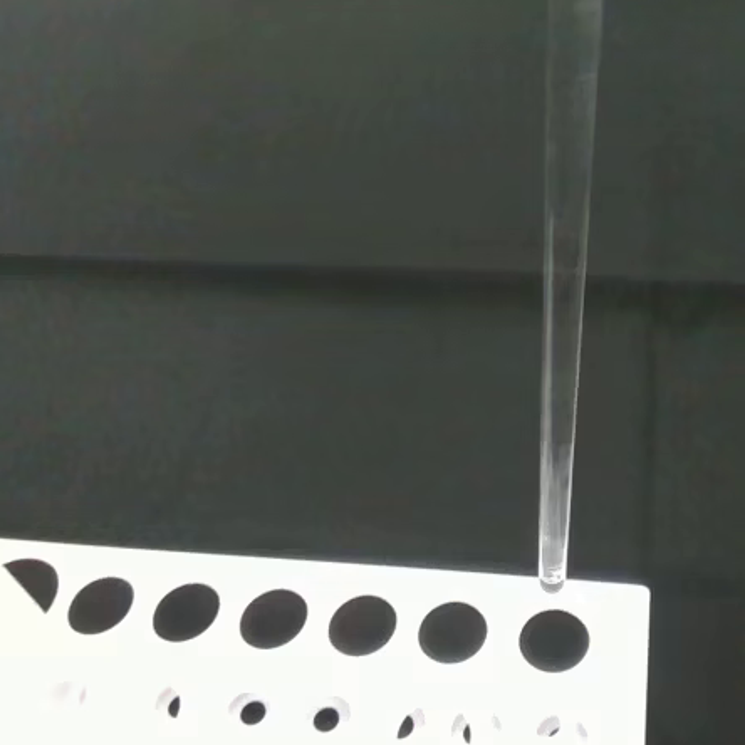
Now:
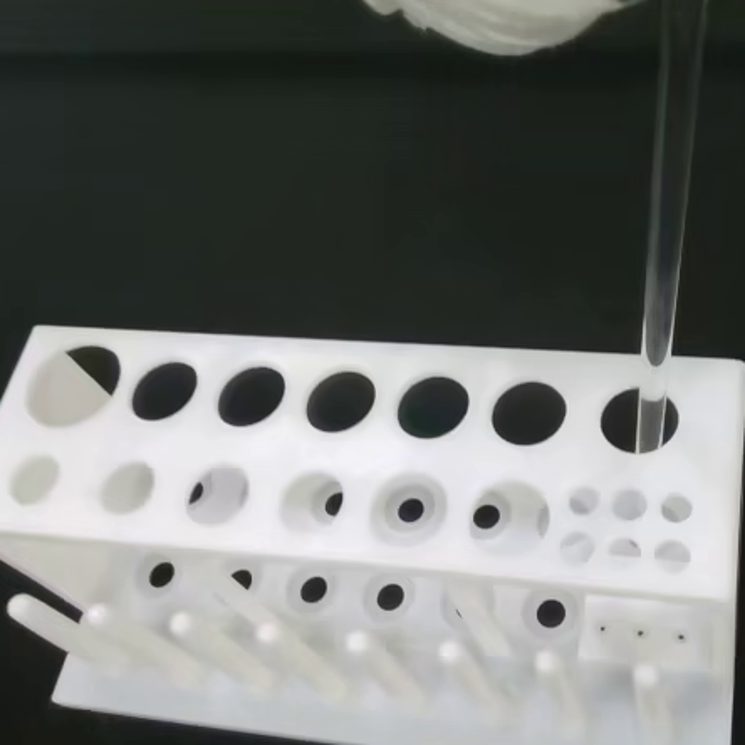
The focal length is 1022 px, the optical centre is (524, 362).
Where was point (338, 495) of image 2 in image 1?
[254, 703]
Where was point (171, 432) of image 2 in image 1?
[110, 645]
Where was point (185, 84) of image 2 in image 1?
[121, 292]
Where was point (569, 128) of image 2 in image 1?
[483, 349]
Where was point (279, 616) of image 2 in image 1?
out of view
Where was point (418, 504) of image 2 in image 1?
[334, 712]
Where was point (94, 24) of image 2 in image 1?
[34, 230]
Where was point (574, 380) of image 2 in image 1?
[492, 600]
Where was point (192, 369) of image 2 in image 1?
[127, 584]
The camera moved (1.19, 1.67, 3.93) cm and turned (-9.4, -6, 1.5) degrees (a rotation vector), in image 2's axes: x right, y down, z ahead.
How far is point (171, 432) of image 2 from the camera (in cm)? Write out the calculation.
Same point in image 1: (110, 645)
Lens distortion: small
Corrected for the turn = (110, 645) rotated by (9.4, 6, -1.5) degrees = (246, 473)
Disparity in x = 246 - 171 = 75 px
Pixels from centre = 246 - 524 = -278 px
Depth = (focal length * move right - pixels from centre * move ahead) / disparity = (1022 * 1.19 - (-278) * 3.93) / 75 = (1216.18 - (-1092.54)) / 75 = 2308.72 / 75 = 30.8 cm
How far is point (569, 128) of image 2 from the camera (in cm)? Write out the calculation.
Same point in image 1: (483, 349)
Lens distortion: small
Corrected for the turn = (483, 349) rotated by (9.4, 6, -1.5) degrees = (588, 179)
Disparity in y = 179 - 128 = 51 px
Pixels from centre = 179 - 362 = -183 px
Depth = (focal length * move down - pixels from centre * move ahead) / disparity = (1022 * 1.67 - (-183) * 3.93) / 51 = (1706.74 - (-719.19)) / 51 = 2425.93 / 51 = 47.6 cm
